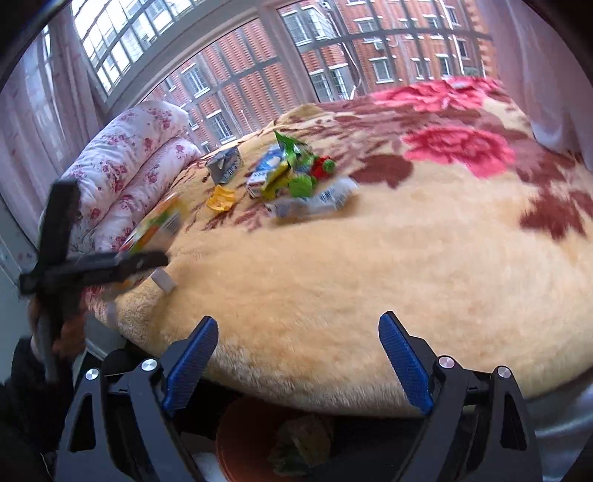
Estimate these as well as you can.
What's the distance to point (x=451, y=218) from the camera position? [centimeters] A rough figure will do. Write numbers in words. eighteen centimetres
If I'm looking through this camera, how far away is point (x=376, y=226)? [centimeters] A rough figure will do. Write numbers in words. twenty centimetres
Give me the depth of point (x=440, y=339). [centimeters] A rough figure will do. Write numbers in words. eleven centimetres
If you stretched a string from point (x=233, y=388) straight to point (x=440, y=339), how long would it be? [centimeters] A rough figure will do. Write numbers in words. seventeen centimetres
